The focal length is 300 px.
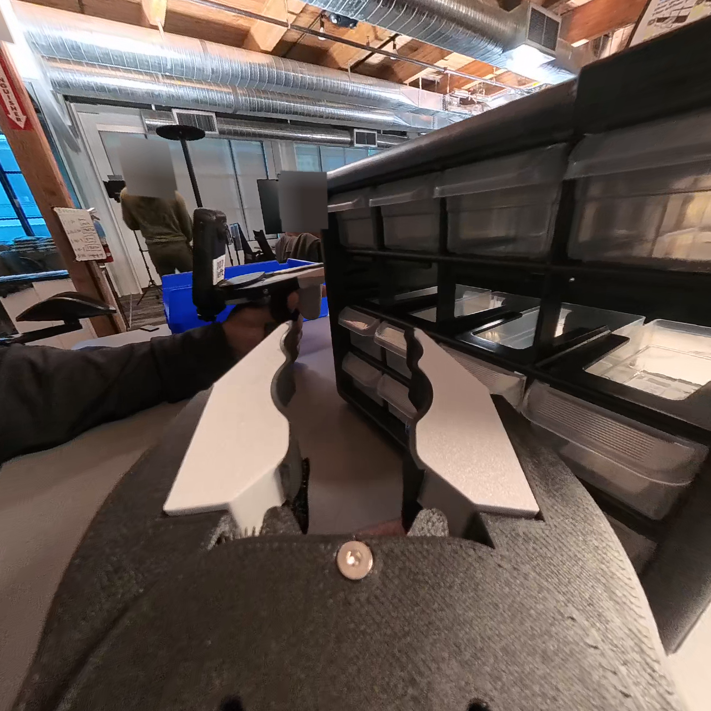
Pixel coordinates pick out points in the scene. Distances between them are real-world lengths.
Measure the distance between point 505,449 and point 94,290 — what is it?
9.583 feet

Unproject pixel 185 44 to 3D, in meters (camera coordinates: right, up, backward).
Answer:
(-1.926, 3.523, -3.385)

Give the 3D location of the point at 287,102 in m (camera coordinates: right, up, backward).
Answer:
(-1.088, 4.037, -4.751)

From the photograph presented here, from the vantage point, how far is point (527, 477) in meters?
0.069

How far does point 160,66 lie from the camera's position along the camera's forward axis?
3.437 metres

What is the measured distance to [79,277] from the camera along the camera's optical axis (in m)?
2.137

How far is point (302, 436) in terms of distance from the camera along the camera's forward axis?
0.911 feet

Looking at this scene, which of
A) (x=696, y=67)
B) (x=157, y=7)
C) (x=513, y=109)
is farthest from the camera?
(x=157, y=7)

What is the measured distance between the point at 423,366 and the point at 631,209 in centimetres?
8.1

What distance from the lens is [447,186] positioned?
0.139 m

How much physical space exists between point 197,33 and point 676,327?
607.1 cm

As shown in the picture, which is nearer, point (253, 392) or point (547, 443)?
point (253, 392)

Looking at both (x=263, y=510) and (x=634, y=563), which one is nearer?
(x=263, y=510)

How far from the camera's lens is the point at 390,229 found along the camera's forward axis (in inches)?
7.79

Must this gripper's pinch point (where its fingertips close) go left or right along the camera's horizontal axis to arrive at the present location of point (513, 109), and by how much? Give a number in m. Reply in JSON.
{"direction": "right", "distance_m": 0.057}

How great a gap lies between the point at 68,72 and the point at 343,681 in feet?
18.965

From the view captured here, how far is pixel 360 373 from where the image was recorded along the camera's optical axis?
0.272 m

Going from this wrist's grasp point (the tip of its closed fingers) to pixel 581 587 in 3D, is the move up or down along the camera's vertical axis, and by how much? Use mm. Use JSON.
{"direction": "down", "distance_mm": 55}

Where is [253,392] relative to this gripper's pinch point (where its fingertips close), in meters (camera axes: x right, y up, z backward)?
(-0.030, -0.026, 0.062)

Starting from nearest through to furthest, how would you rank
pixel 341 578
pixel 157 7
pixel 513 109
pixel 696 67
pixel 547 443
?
pixel 341 578, pixel 696 67, pixel 513 109, pixel 547 443, pixel 157 7

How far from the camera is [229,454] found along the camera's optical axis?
0.072m

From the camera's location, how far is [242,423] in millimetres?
81

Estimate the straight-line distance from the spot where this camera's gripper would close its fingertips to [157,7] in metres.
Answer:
4.974

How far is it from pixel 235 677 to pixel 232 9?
4.535 m

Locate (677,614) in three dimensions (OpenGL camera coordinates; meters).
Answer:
(0.112, -0.090, -0.104)

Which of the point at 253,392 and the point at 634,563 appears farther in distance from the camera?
the point at 634,563

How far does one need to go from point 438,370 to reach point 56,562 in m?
0.258
